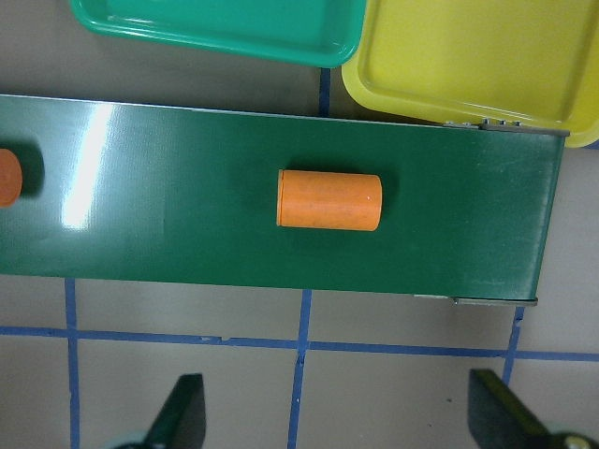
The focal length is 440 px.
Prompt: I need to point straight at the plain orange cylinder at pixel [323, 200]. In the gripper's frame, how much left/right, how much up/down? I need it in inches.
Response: To center the plain orange cylinder at pixel [323, 200] on the tool axis, the gripper moves 0.2 inches to the right and 2.2 inches up.

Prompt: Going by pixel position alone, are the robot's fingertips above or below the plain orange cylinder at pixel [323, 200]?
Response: The robot's fingertips appear below the plain orange cylinder at pixel [323, 200] in the photo.

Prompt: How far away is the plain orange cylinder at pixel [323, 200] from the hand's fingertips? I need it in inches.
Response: The separation between the fingertips and the plain orange cylinder at pixel [323, 200] measures 7.4 inches.

